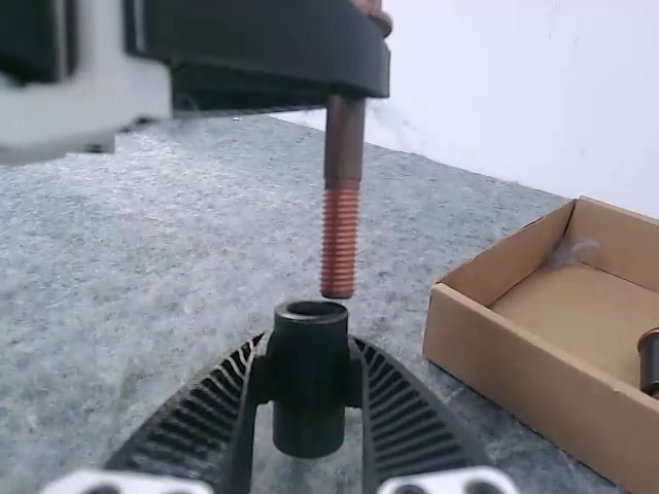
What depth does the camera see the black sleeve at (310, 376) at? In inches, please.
approximately 4.7in
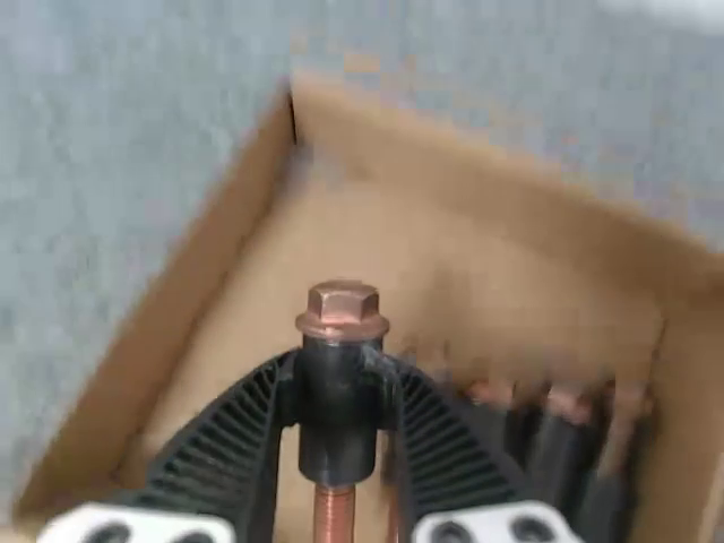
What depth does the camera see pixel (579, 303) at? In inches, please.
approximately 8.4in
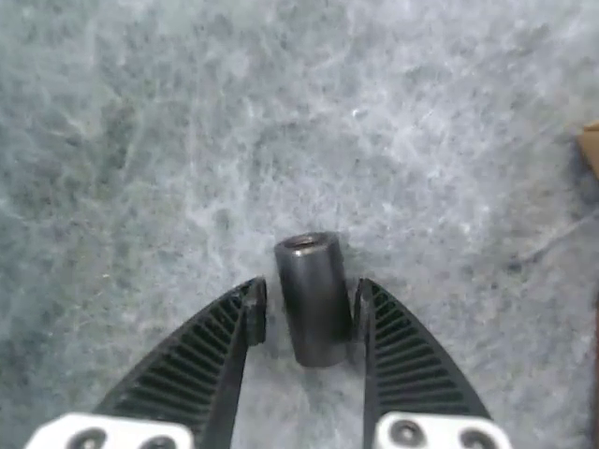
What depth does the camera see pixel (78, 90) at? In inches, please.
approximately 5.1in
